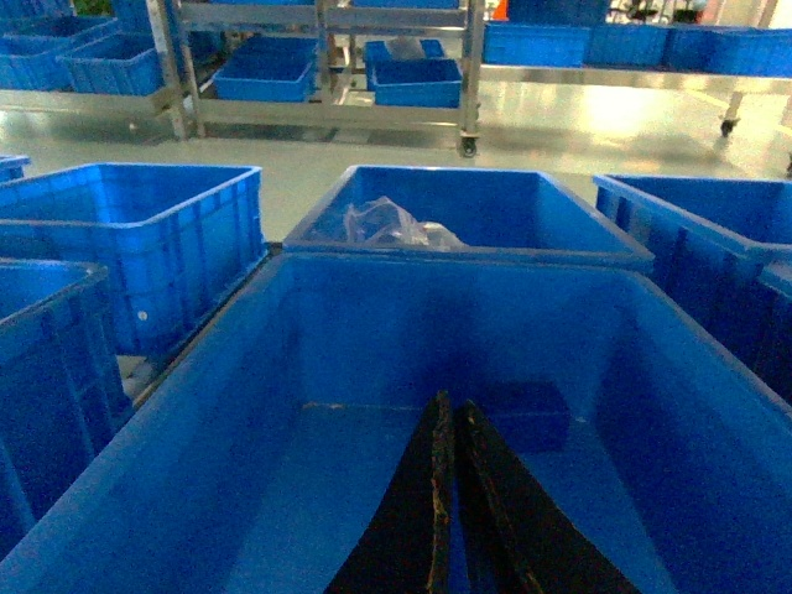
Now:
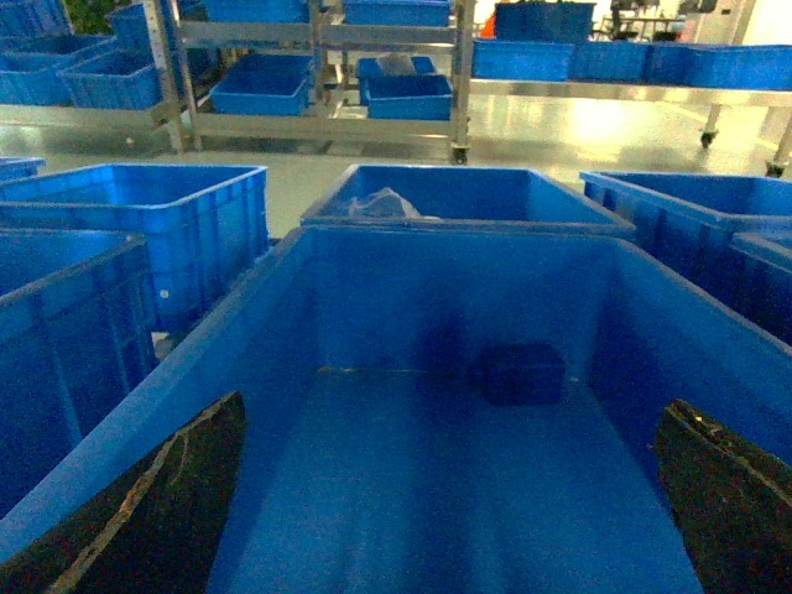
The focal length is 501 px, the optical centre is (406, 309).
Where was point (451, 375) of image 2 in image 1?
hidden
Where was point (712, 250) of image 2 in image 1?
[738, 282]
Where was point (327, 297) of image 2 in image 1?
[312, 330]
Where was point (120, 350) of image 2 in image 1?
[77, 398]
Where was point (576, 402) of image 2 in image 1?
[582, 451]
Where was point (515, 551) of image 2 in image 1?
out of view
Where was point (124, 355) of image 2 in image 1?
[82, 403]
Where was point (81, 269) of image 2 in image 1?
[26, 316]
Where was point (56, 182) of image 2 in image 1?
[38, 185]
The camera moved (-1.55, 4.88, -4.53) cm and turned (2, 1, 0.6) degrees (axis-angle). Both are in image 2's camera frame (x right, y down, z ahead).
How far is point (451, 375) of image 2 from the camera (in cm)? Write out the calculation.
Same point in image 1: hidden, so can't triangulate
Depth by eye ≈ 53.1 cm
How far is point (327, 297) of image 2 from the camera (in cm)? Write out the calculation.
Same point in image 1: (312, 330)
Lens distortion: small
Without the rotation = (312, 330) rotated by (-2, -1, -0.6) degrees = (303, 349)
Parallax in y = 349 - 297 = 52 px
Pixels from centre = 349 - 309 = 40 px
Depth = (focal length × move down - pixels from centre × move ahead) / parallax = (501 × 4.88 - 40 × (-4.53)) / 52 = (2444.88 - (-181.2)) / 52 = 2626.08 / 52 = 50.5 cm
